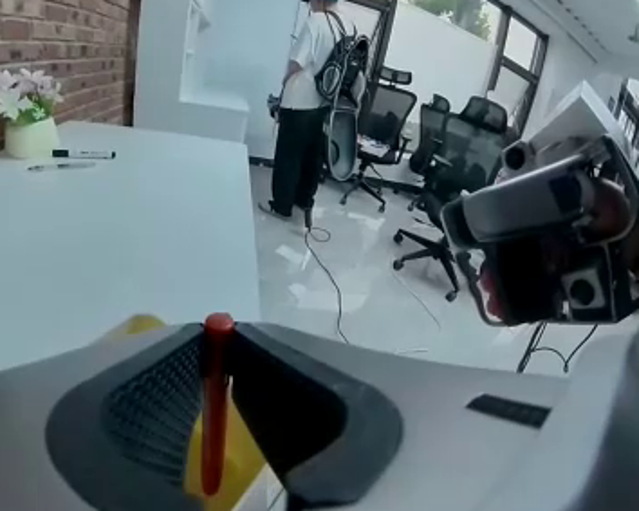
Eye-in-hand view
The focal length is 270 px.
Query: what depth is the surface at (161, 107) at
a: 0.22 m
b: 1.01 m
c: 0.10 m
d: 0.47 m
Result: b
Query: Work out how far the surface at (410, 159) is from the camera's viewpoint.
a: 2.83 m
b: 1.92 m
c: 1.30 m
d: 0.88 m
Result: a
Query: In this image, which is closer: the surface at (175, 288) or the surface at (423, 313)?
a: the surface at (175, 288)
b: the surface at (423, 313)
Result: a
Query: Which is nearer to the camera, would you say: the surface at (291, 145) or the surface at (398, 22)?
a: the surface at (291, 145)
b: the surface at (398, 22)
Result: a
